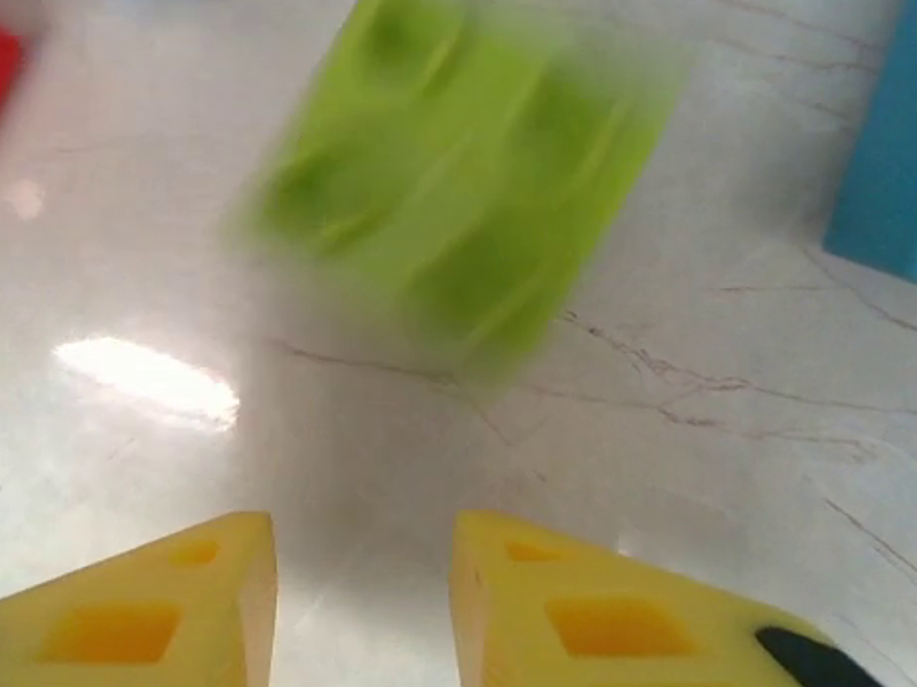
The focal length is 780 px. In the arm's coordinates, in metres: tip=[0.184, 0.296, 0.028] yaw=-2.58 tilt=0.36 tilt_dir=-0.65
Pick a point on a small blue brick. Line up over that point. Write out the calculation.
Small blue brick: at (914, 208)
Where the gripper would land: (374, 498)
Offset right in the image ≈ 0.055 m
Offset up in the image ≈ 0.041 m
Image right, in the arm's axes = (cos(yaw), sin(yaw)) = (cos(-2.58), sin(-2.58)) = (-0.846, -0.533)
Image up, in the arm's axes = (-sin(yaw), cos(yaw)) = (0.533, -0.846)
Move = offset right × image right + offset up × image up = 0.055 × (-0.846, -0.533) + 0.041 × (0.533, -0.846) = (-0.025, -0.064) m
Target = tip + move = (0.184, 0.296) + (-0.025, -0.064) = (0.159, 0.232) m
Length of the move = √((-0.025)² + (-0.064)²) = 0.069 m
Lined up to begin with (within 0.02 m)? 0.069 ≥ 0.02, so no
